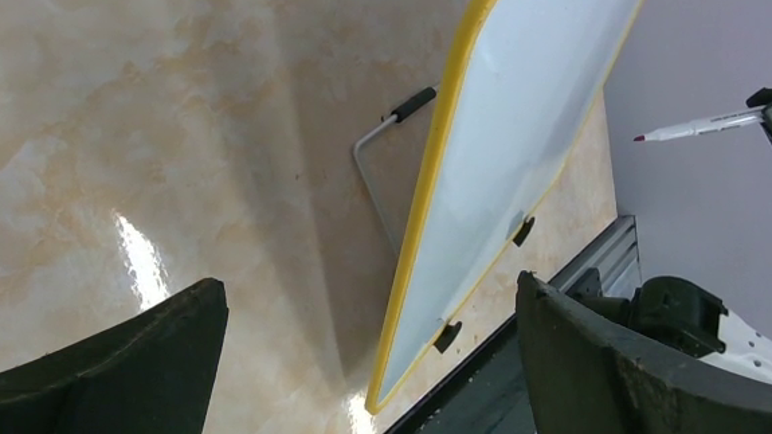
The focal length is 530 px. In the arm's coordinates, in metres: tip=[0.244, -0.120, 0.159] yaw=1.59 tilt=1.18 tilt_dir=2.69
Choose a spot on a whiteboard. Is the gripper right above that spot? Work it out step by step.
Whiteboard: at (547, 23)
Spot straight below the gripper: (140, 284)
Error right in the picture ≈ 0.093 m
Error up in the picture ≈ 0.108 m
Picture right, in the arm's axes = (cos(yaw), sin(yaw)) = (cos(1.59), sin(1.59)) = (-0.019, 1.000)
Picture up, in the arm's axes = (-sin(yaw), cos(yaw)) = (-1.000, -0.019)
Move = error right × picture right + error up × picture up = 0.093 × (-0.019, 1.000) + 0.108 × (-1.000, -0.019) = (-0.110, 0.091) m
Goal = tip + move = (0.244, -0.120) + (-0.110, 0.091) = (0.134, -0.029) m
Distance to move = √((-0.110)² + 0.091²) = 0.143 m
Lined up (within 0.02 m)? 0.143 ≥ 0.02, so no
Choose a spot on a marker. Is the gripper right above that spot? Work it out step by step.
Marker: at (701, 126)
Spot straight below the gripper: (140, 284)
Error right in the picture ≈ 0.280 m
Error up in the picture ≈ 0.099 m
Picture right, in the arm's axes = (cos(yaw), sin(yaw)) = (cos(1.59), sin(1.59)) = (-0.019, 1.000)
Picture up, in the arm's axes = (-sin(yaw), cos(yaw)) = (-1.000, -0.019)
Move = error right × picture right + error up × picture up = 0.280 × (-0.019, 1.000) + 0.099 × (-1.000, -0.019) = (-0.104, 0.278) m
Goal = tip + move = (0.244, -0.120) + (-0.104, 0.278) = (0.140, 0.158) m
Distance to move = √((-0.104)² + 0.278²) = 0.297 m
Lined up (within 0.02 m)? 0.297 ≥ 0.02, so no
